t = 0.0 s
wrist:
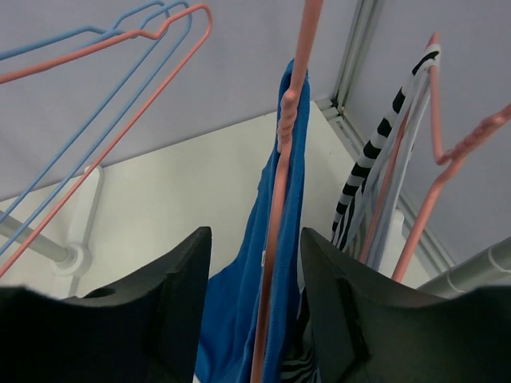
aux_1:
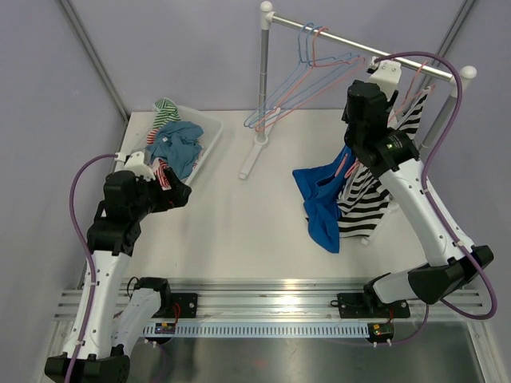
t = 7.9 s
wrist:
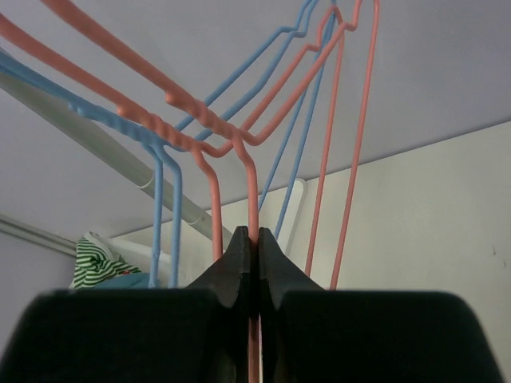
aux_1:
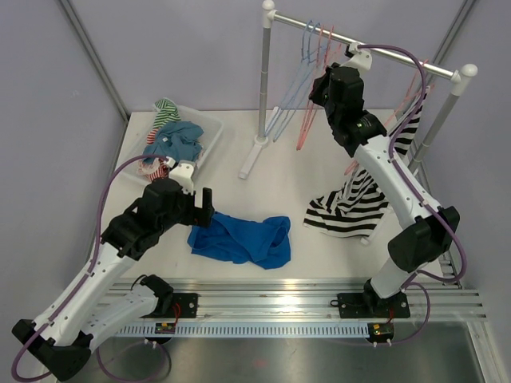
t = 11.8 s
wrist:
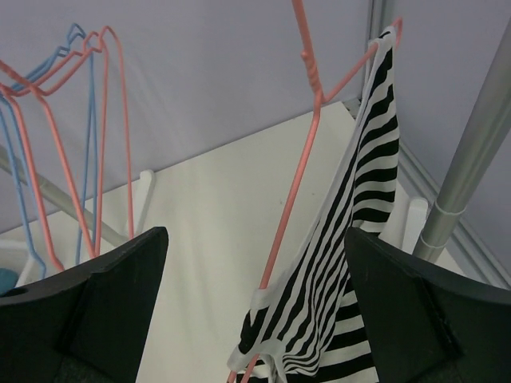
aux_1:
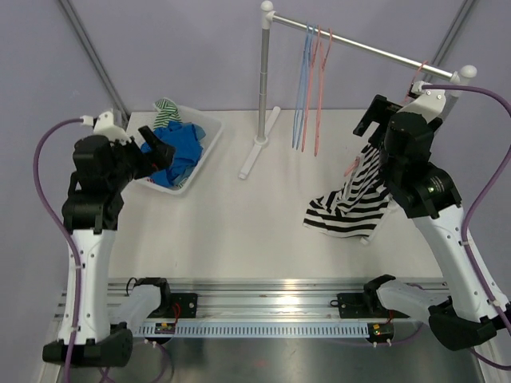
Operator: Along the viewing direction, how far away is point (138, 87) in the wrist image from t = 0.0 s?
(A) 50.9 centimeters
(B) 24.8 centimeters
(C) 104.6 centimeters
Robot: A
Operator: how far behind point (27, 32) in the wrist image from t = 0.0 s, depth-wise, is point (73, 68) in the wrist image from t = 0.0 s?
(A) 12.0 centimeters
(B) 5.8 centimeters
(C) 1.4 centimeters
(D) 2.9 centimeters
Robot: B
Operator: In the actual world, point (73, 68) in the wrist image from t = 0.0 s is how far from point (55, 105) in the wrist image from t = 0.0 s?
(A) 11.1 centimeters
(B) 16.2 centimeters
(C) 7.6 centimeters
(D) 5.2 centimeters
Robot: C
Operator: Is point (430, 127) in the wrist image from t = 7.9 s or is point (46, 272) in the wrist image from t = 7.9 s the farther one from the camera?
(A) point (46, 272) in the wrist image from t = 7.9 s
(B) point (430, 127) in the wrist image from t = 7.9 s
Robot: A
